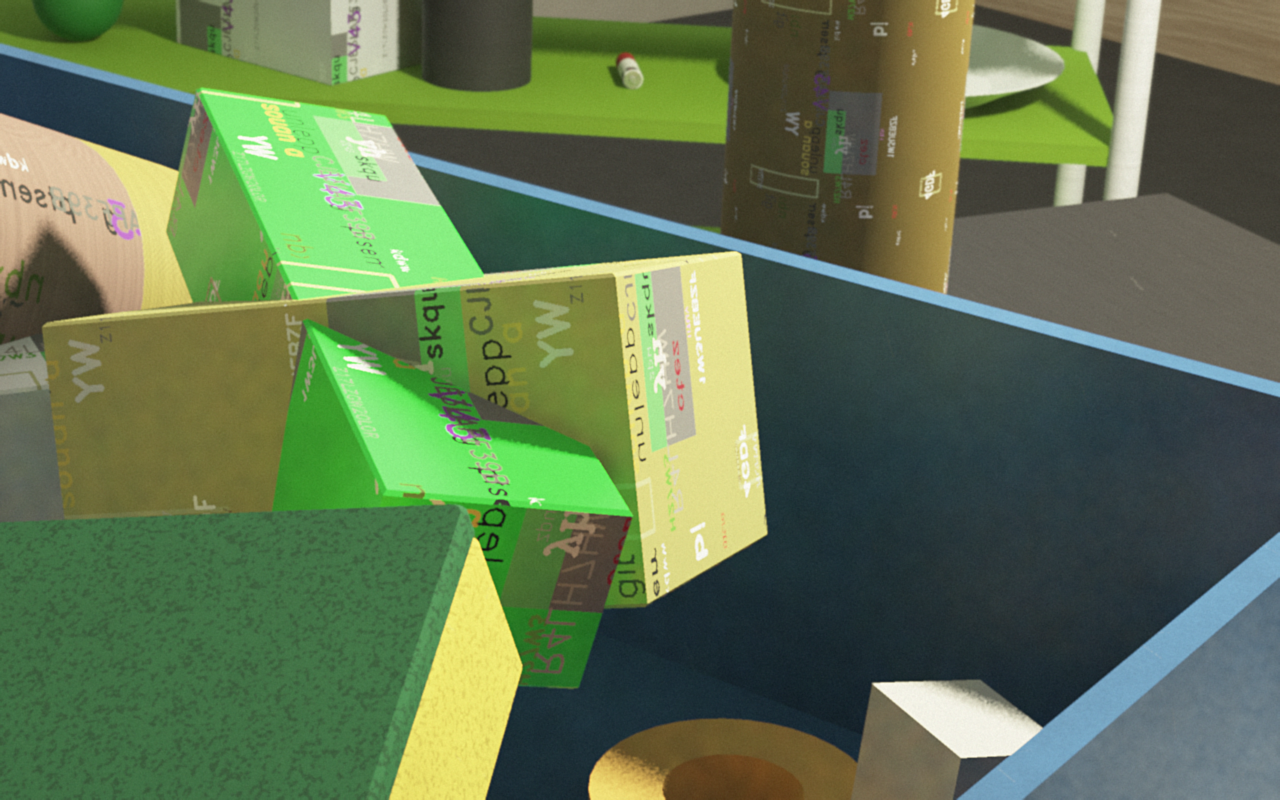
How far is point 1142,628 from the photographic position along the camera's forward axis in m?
0.544

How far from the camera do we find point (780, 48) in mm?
741

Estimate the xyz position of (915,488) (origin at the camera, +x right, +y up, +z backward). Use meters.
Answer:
(0.065, -0.021, -0.570)

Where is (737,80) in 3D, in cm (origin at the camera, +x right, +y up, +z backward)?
(3.1, 10.1, -76.2)

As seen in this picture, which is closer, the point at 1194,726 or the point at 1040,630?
the point at 1194,726

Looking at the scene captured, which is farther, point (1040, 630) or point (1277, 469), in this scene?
point (1040, 630)

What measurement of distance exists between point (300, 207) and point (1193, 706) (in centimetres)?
23.0

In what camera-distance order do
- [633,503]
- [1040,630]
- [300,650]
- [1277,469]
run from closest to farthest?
[300,650] → [633,503] → [1277,469] → [1040,630]

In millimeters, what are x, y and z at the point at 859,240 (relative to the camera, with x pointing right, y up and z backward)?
(69, 50, -756)

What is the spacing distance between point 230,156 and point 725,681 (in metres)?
0.189

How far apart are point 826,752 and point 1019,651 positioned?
0.052 metres

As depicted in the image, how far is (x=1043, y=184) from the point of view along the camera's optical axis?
3331 millimetres

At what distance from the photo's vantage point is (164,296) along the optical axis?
62.0 centimetres

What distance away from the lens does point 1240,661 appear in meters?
0.421

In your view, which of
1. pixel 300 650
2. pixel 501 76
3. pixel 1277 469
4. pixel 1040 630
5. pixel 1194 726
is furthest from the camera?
pixel 501 76

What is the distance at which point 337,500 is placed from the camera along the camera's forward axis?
1.468 feet

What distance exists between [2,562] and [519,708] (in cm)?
22.7

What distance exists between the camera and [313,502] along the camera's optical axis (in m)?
0.461

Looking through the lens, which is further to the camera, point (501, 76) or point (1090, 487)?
point (501, 76)

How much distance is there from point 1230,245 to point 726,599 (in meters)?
0.452

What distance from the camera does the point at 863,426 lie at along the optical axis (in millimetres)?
574

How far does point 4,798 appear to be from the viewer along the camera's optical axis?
356 mm

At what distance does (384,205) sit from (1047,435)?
0.159 m
